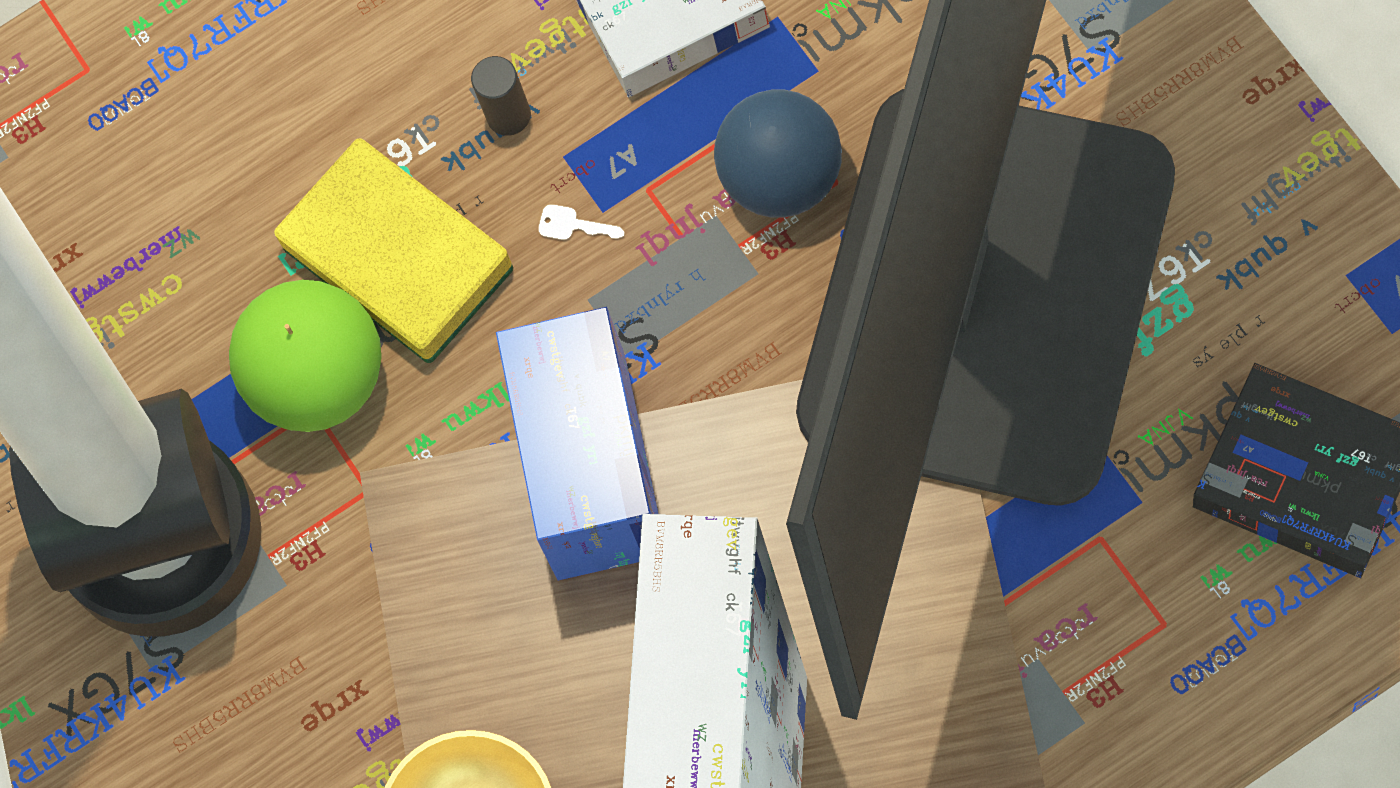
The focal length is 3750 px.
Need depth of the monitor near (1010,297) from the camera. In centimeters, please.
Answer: 204 cm
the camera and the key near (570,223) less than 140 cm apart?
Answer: no
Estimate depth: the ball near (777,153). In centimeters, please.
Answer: 203 cm
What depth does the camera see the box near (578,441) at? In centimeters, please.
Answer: 197 cm
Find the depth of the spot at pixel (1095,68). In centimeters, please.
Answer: 209 cm
